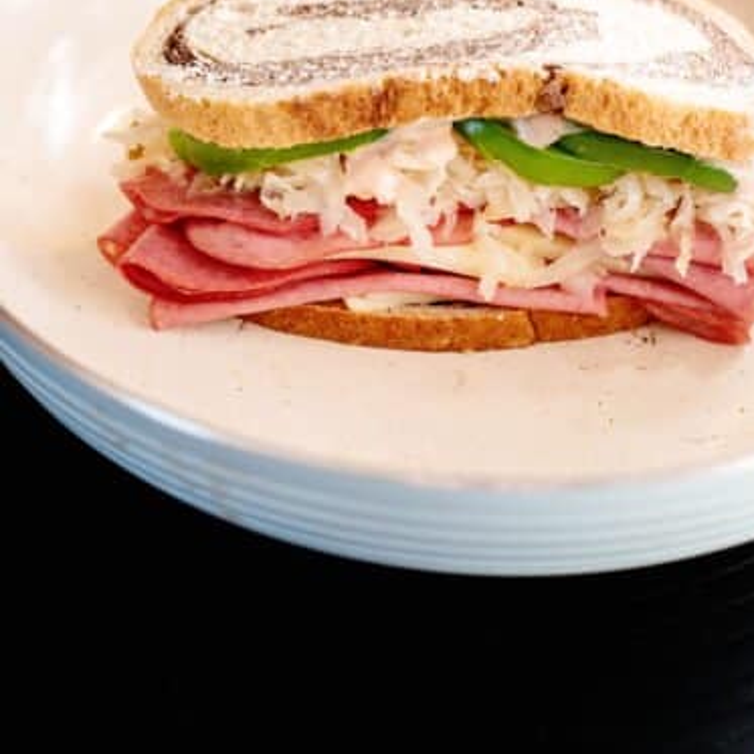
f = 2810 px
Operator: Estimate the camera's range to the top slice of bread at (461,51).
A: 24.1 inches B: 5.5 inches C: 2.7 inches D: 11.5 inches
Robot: A
